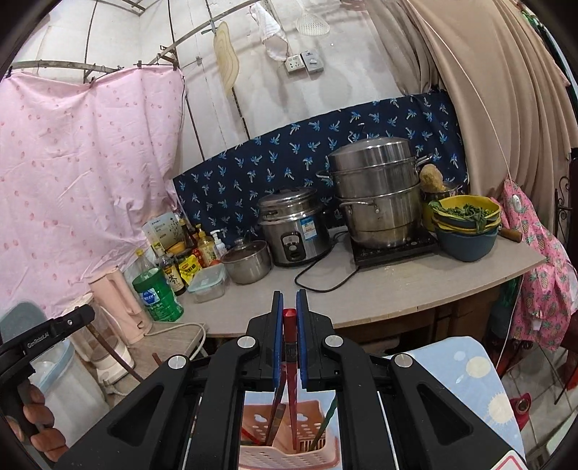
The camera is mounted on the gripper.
Q: Which is further off, the point at (x=362, y=173) or the point at (x=318, y=169)? Return JSON.
A: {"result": "point at (x=318, y=169)"}
Q: I want to know how far the point at (x=448, y=213) is from the point at (x=152, y=125). Measure in centimeters. Roughly is fine. Return JSON.
A: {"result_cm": 128}
Q: Roughly how far is the point at (x=320, y=69) from the point at (x=295, y=266) in the actual scene, in centimeters? Roughly is fine. Return JSON.
A: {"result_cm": 94}
Q: How far back from the lens is the point at (x=295, y=266), in centimeters? Roughly is fine. Return JSON.
A: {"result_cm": 82}
Q: What's the distance to the point at (x=320, y=69) from the camera position, in centimeters? Roughly is fine. Return JSON.
A: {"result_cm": 84}
Q: Which has the larger depth value, the point at (x=448, y=213) or the point at (x=261, y=98)? Return JSON.
A: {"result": "point at (x=261, y=98)"}
Q: From this vantage point, how far off is the point at (x=152, y=125), in centimeters? Roughly is fine. Return JSON.
A: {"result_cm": 84}
Q: What distance separates the point at (x=318, y=169) from the point at (x=261, y=98), in centimeters? Roughly is fine. Return JSON.
A: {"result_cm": 48}
